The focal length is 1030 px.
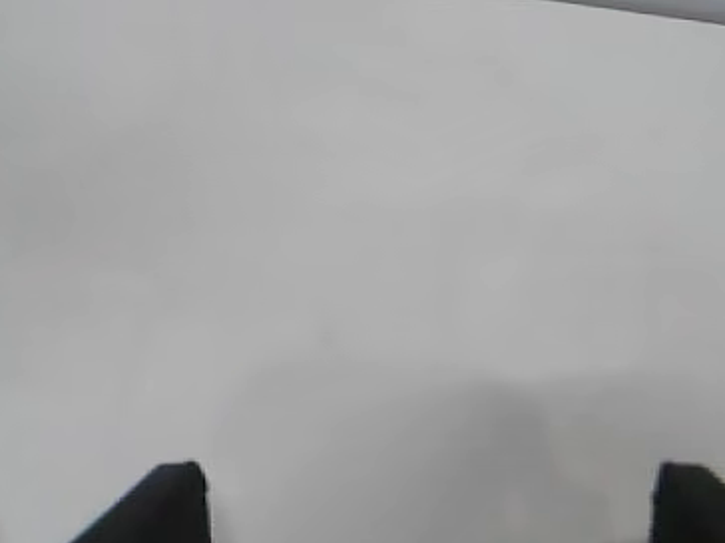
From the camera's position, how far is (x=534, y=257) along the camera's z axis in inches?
13.80

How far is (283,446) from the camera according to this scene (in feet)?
0.932

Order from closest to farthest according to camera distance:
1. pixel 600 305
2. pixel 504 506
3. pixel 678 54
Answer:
1. pixel 504 506
2. pixel 600 305
3. pixel 678 54

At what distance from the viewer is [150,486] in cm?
11.2

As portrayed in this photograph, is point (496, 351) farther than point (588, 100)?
No

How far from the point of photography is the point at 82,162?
0.288 m

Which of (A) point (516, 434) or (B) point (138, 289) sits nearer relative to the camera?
(B) point (138, 289)

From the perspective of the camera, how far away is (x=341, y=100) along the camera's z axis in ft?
1.104

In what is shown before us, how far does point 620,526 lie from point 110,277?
17.7 centimetres

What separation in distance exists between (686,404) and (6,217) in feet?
0.758

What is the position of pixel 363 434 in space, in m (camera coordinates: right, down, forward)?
(0.000, 0.047, 0.296)

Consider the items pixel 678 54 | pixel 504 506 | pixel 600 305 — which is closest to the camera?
pixel 504 506

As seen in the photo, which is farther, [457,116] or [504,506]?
[457,116]

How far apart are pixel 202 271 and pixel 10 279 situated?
5.0cm

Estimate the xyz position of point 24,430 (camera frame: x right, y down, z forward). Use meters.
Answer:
(-0.081, 0.039, 0.255)

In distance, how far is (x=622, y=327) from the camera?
0.357 metres

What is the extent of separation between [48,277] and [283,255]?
67 mm

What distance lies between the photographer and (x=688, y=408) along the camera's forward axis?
35.8cm

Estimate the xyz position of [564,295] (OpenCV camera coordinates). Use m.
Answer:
(0.070, 0.008, 0.350)

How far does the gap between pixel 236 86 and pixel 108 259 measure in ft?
0.236

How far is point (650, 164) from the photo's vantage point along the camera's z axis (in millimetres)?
394

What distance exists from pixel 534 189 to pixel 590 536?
0.397ft

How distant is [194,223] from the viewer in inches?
11.66
